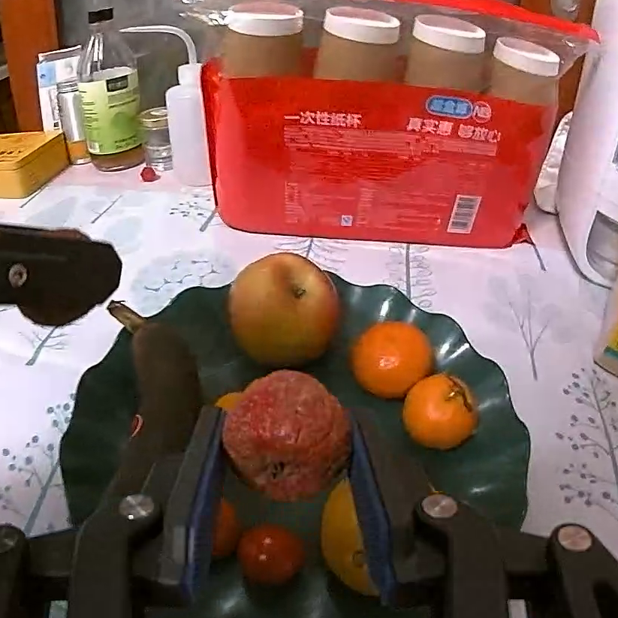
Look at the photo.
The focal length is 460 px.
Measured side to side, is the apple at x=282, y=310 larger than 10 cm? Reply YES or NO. NO
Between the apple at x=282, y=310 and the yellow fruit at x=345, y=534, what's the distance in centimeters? The actual distance between the apple at x=282, y=310 and the yellow fruit at x=345, y=534 is close to 12.2 cm.
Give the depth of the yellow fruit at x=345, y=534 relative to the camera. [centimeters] The yellow fruit at x=345, y=534 is at a depth of 16.1 cm.
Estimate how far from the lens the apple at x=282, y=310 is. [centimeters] The photo places the apple at x=282, y=310 at a depth of 24.5 cm.
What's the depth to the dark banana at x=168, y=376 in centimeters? Measured from the camera, the dark banana at x=168, y=376 is 23.4 cm away.
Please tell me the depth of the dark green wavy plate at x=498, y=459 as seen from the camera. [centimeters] The distance between the camera and the dark green wavy plate at x=498, y=459 comes out to 20.9 cm.
